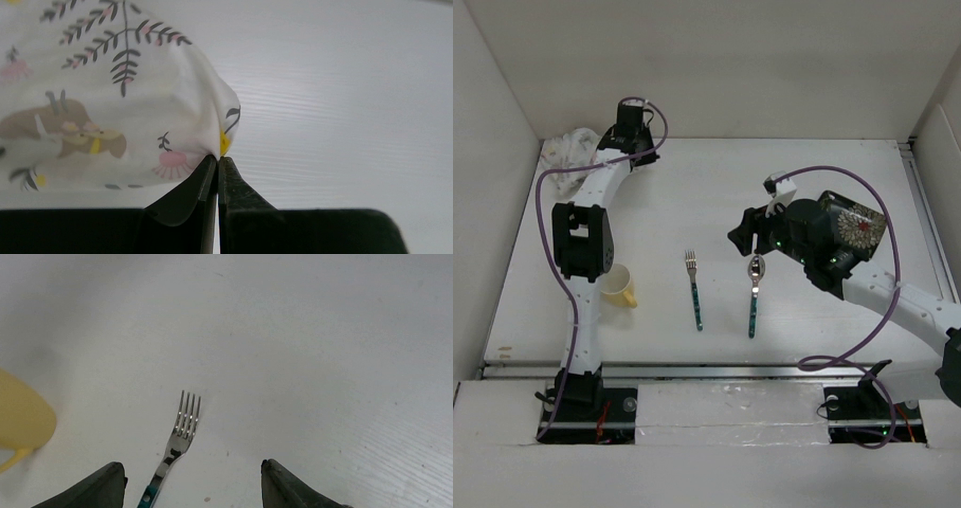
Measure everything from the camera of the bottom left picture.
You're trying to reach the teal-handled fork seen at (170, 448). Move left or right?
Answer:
For the teal-handled fork seen at (170, 448), it's left.
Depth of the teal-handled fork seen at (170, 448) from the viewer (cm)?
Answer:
Roughly 36.9 cm.
